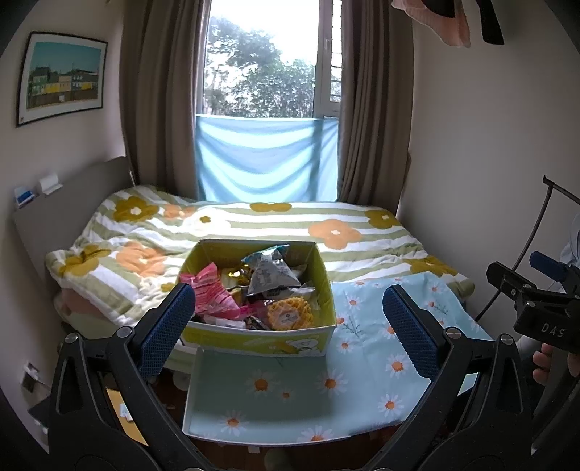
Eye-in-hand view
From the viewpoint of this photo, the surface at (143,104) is 1.21 metres away.
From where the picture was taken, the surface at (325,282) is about 0.47 metres away.
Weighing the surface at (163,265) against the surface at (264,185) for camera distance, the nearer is the surface at (163,265).
